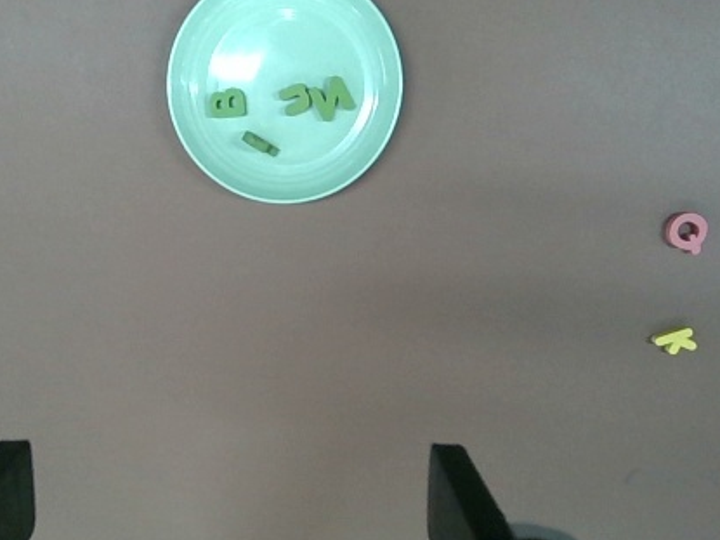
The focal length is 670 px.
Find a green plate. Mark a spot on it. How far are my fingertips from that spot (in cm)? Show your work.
Where the fingertips would meet: at (230, 482), depth ≈ 16.4 cm
Green plate: at (285, 73), depth ≈ 58.8 cm
Ahead = object depth - fingertip depth = 58.8 - 16.4 = 42.4 cm
Right of the fingertips ≈ 2.1 cm
Down from the fingertips ≈ -19.7 cm
Straight-line distance = √(ahead² + right² + down²) = √(42.4² + 2.1² + (-19.7)²) = 46.8 cm
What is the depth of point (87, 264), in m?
0.63
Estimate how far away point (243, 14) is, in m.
0.58
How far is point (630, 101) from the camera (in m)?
0.58
